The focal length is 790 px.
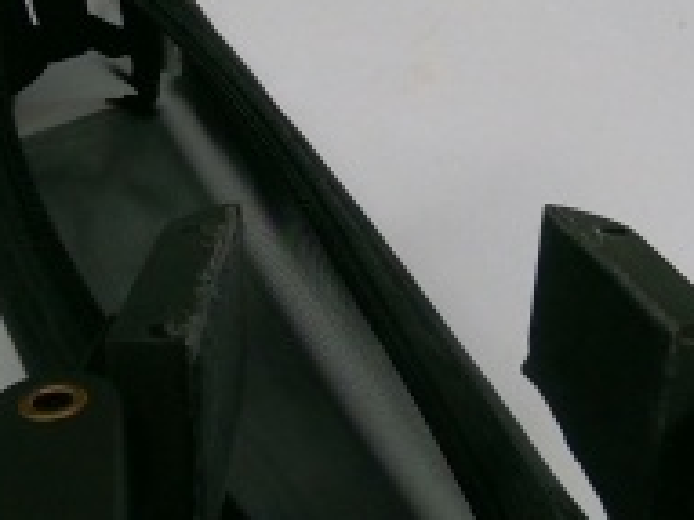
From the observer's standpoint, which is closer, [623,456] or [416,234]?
[623,456]

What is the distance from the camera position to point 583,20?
270mm

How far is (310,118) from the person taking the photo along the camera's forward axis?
23.8 centimetres

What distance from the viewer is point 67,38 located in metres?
0.20

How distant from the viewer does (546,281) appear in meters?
0.10

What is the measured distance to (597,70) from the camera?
10.17 inches

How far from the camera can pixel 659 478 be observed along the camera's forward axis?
0.08 m

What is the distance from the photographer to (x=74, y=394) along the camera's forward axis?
0.07 m

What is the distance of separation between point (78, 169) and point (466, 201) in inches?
4.32

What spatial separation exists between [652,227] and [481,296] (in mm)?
57

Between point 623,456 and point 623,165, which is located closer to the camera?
point 623,456

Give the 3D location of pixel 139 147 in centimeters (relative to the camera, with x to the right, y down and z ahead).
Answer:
(-5.9, -3.2, 22.0)

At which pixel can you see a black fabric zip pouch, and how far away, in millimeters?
(281,325), 192 millimeters

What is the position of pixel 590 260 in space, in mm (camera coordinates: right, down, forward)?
(27, 0, 90)

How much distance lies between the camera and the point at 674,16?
27.5 centimetres

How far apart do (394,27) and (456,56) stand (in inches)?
0.91

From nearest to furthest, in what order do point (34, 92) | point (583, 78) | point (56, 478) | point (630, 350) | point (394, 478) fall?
point (56, 478), point (630, 350), point (394, 478), point (34, 92), point (583, 78)
